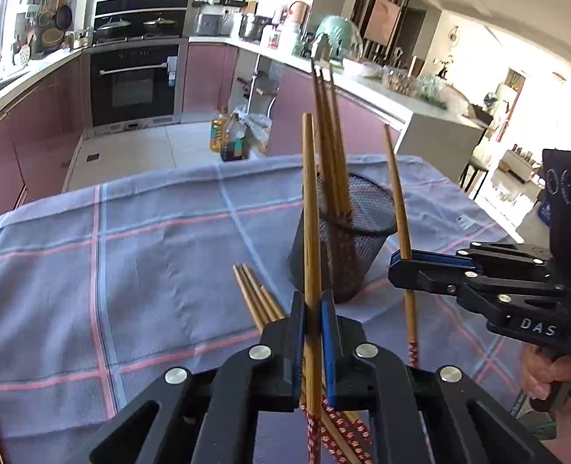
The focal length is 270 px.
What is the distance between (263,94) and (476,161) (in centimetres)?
175.0

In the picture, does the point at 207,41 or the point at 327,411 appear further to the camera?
the point at 207,41

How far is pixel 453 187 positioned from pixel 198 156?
1736 mm

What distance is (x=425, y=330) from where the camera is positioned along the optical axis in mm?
245

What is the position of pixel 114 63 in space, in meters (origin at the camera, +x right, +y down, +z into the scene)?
(-1.391, -1.306, 1.522)

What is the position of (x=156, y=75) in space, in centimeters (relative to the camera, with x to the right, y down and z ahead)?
(-109.1, -126.6, 179.7)

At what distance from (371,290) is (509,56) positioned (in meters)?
7.02

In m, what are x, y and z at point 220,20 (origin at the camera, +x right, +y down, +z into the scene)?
(-0.620, -1.837, 1.805)

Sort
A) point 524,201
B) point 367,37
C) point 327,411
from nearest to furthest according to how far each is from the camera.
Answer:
1. point 327,411
2. point 367,37
3. point 524,201

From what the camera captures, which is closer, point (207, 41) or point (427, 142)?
point (427, 142)

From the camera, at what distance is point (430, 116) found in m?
0.73

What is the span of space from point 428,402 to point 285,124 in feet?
4.72

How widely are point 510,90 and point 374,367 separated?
705.2cm

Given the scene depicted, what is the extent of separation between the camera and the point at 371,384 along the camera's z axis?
0.07 meters

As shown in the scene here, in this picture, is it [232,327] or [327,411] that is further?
[232,327]

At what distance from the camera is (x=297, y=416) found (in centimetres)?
17.2

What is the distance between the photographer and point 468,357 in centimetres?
22.0

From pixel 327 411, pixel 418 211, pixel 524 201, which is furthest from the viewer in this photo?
pixel 524 201

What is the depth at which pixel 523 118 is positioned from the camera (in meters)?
3.77

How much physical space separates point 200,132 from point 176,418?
2383mm

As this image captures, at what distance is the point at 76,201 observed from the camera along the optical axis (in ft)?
0.91

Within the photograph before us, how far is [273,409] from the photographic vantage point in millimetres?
70

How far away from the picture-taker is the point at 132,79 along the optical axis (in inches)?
67.16
